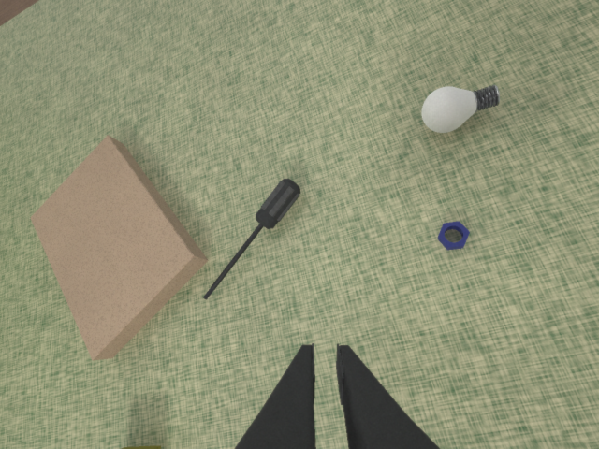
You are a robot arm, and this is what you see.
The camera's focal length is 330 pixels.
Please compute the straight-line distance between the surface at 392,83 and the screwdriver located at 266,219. Roughly 14.6 cm
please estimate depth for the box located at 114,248 Roughly 28.6 cm
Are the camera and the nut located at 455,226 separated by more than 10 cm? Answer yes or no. Yes
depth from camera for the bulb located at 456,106 Roughly 21.0 cm
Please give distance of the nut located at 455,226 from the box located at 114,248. Roughly 26.9 cm
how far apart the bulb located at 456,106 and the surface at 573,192 Roughly 8.7 cm
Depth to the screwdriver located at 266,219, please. Roughly 24.7 cm
